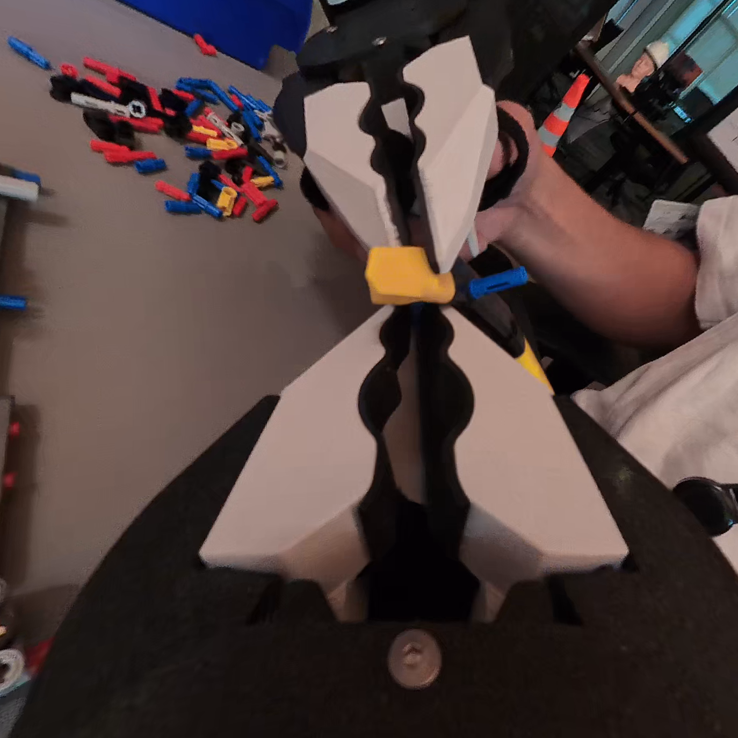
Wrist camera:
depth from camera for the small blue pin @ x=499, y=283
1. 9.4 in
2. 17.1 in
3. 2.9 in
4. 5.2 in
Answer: 4
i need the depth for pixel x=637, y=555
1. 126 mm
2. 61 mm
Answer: 2
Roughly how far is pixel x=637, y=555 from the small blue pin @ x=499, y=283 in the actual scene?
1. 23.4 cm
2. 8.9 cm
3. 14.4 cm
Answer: 2
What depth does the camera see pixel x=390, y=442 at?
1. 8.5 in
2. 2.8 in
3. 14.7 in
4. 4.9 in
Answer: 1
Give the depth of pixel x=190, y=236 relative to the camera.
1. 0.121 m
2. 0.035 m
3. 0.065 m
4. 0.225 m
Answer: 4
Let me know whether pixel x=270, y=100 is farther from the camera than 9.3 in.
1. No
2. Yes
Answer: 2
